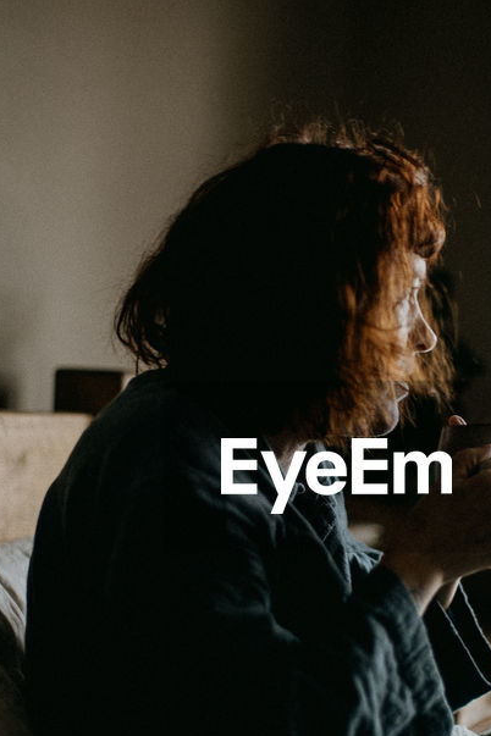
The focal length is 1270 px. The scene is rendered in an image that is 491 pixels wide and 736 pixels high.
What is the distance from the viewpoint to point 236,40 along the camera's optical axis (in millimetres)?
2482

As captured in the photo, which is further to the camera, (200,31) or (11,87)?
(200,31)

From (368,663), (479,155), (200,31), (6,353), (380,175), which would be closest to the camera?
(368,663)

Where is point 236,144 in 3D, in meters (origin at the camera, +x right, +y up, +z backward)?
(-0.02, 0.42, -2.47)

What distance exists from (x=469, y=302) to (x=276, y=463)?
185 cm

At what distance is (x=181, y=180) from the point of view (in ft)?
7.51

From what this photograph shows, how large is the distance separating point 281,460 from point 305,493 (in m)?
0.08

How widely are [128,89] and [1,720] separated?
134 cm

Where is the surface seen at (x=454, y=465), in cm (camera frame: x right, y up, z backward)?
(18, -8, -107)

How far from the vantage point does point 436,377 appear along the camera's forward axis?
1782mm

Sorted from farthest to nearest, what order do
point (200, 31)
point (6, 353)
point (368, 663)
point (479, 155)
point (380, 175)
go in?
point (479, 155) > point (200, 31) > point (6, 353) > point (380, 175) > point (368, 663)

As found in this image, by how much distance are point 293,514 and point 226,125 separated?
4.83ft

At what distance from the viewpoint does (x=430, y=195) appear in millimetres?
1240

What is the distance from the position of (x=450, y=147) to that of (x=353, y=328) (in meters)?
1.88

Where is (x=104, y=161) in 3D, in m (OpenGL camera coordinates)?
(-0.22, 0.32, -2.03)

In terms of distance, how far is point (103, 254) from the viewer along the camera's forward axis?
6.67 ft

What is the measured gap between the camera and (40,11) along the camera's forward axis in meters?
1.85

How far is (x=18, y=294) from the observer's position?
1.81 m

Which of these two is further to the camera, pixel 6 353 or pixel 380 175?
pixel 6 353

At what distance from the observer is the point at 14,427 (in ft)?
5.10

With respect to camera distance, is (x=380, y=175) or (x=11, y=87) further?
(x=11, y=87)

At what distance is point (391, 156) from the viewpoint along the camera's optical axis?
124 centimetres

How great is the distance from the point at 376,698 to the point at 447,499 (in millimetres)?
206
